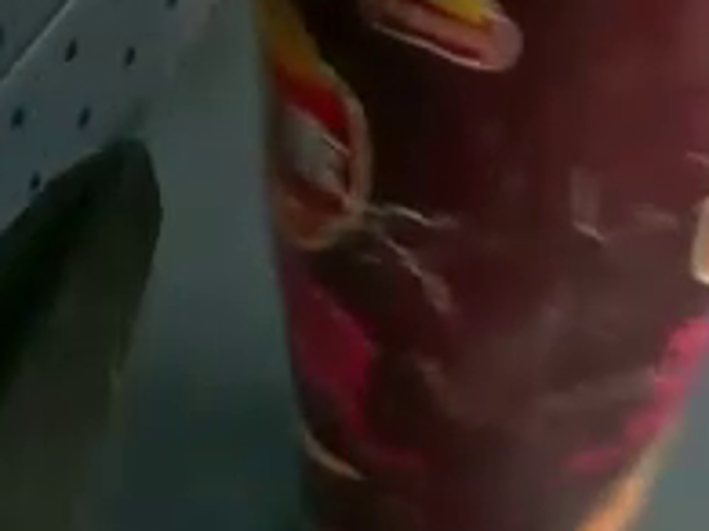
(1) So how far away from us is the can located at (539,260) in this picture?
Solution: 5.0 inches
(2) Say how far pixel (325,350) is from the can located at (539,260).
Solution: 1.7 inches
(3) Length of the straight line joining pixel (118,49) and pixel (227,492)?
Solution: 5.2 inches
